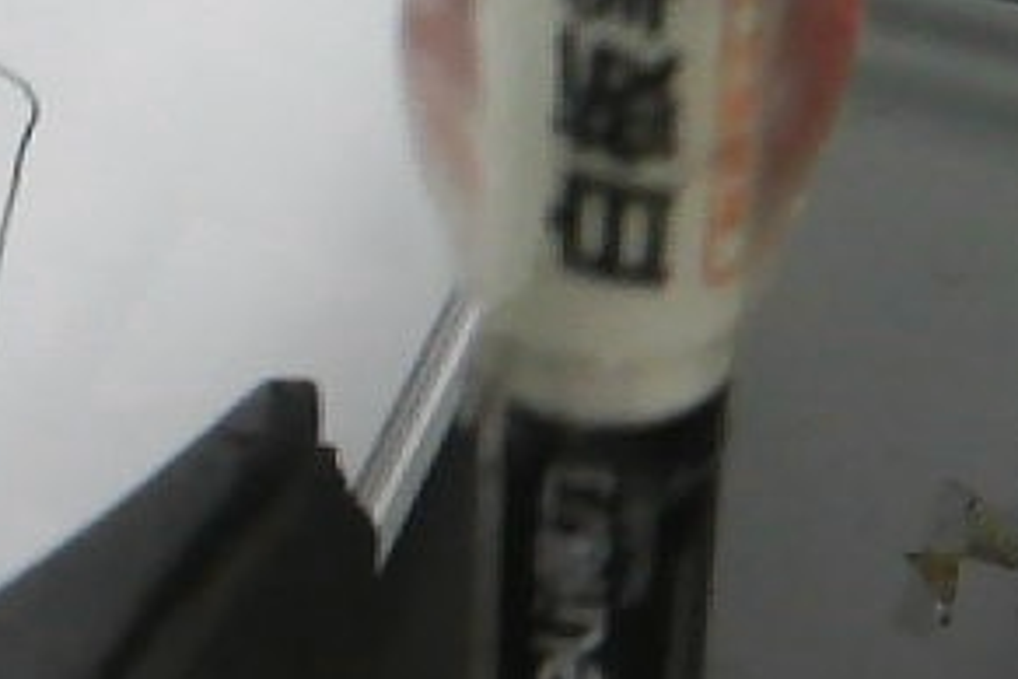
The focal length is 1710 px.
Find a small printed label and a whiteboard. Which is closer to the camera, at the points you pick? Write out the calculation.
Small printed label: at (610, 505), depth ≈ 9.6 cm
Whiteboard: at (12, 5), depth ≈ 37.6 cm
Compare the depths: 9.6 < 37.6
Closer to the camera: small printed label
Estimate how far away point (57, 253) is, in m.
0.38
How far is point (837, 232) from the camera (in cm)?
132.0
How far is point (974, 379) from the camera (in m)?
1.24
